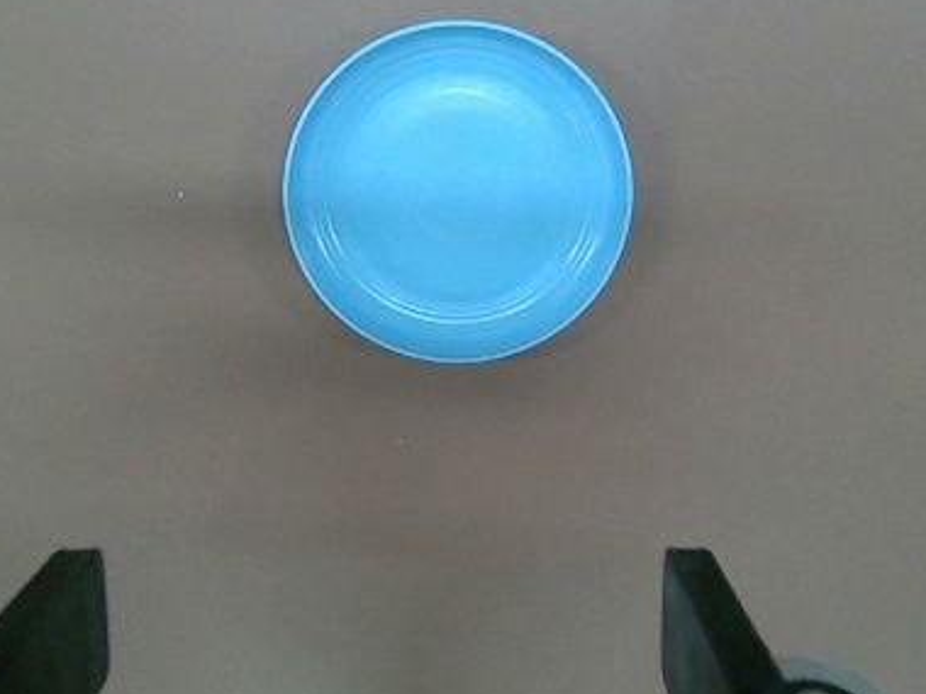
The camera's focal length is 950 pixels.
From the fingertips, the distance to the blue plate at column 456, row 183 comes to 39.7 centimeters.
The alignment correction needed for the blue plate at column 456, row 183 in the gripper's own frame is 1.6 centimeters right and 4.5 centimeters up.
